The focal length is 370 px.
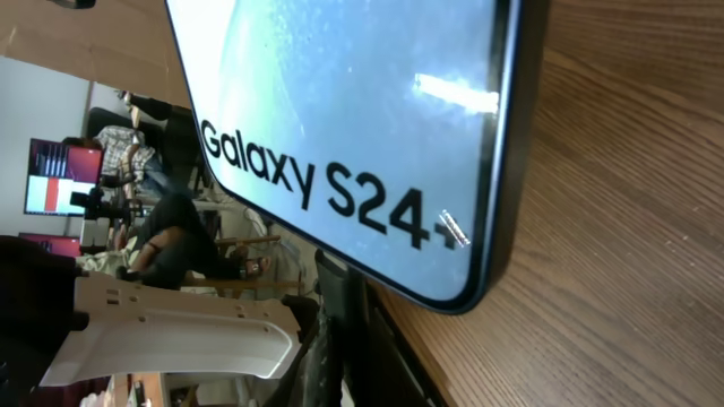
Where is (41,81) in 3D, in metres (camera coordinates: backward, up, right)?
(-3.164, 1.050, -2.763)

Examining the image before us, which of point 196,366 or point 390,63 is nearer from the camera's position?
point 390,63

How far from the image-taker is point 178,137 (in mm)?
3282

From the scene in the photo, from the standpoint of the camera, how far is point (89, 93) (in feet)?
11.011

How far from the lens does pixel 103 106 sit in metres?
3.389

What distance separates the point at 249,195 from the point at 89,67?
2.392 feet

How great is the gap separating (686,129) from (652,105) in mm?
31

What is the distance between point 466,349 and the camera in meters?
0.401

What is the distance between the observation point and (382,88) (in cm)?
4.5

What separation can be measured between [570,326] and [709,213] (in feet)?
0.449

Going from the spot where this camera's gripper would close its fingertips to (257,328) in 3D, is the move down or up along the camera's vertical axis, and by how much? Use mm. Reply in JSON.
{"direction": "down", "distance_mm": 80}

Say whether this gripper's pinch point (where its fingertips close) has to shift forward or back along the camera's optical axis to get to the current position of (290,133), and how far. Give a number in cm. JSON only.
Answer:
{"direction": "back", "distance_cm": 3.5}

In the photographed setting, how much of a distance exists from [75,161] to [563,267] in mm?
3315

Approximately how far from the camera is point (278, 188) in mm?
67

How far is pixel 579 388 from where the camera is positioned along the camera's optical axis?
314mm

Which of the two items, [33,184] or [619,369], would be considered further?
[33,184]

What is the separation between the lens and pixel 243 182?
0.251 ft

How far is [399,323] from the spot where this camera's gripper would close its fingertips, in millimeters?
405

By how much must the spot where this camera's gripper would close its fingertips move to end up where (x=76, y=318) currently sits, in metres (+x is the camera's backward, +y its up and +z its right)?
(-0.135, -0.038, -0.178)

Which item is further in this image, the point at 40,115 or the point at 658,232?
the point at 40,115

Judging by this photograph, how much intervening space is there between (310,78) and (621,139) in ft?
1.150

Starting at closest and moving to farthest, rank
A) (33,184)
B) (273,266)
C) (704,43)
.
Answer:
(704,43)
(273,266)
(33,184)

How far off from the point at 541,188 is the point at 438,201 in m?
0.359

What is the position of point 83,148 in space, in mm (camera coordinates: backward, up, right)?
(-2723, 403, -2065)

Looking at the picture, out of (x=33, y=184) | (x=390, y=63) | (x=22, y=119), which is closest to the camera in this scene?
(x=390, y=63)

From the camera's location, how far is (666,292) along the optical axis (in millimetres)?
278

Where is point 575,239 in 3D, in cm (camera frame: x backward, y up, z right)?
(-33.1, -3.3, 19.6)
